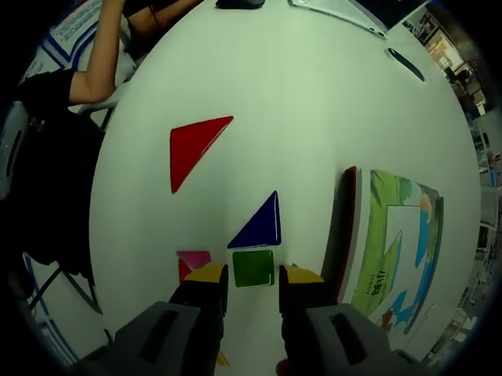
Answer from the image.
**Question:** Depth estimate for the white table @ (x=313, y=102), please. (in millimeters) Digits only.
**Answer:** 139

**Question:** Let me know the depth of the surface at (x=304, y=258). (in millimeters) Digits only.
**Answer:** 123

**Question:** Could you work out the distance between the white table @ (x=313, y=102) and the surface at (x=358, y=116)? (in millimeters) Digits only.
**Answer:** 53

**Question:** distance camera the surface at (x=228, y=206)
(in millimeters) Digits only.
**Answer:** 128

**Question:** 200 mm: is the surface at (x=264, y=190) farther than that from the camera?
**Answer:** No.

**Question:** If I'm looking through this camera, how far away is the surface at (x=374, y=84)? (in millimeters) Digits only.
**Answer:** 146

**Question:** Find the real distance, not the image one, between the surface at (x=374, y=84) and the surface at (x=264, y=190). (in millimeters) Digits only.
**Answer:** 213

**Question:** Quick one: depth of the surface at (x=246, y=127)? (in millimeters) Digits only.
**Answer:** 136

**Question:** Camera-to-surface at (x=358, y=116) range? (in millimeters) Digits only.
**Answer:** 138

